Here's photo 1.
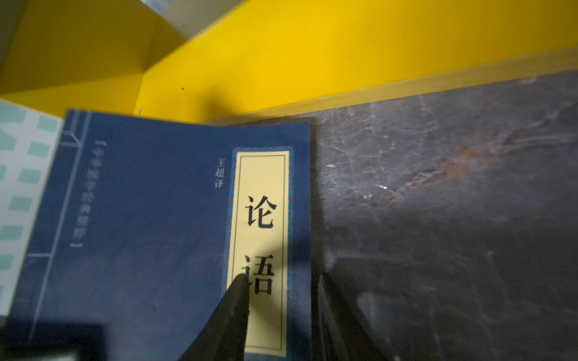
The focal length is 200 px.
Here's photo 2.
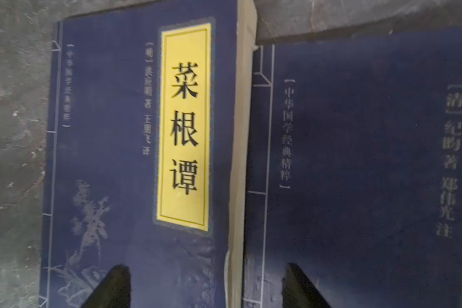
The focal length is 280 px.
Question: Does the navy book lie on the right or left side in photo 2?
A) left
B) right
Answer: A)

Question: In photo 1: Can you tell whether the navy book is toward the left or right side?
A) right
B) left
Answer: B)

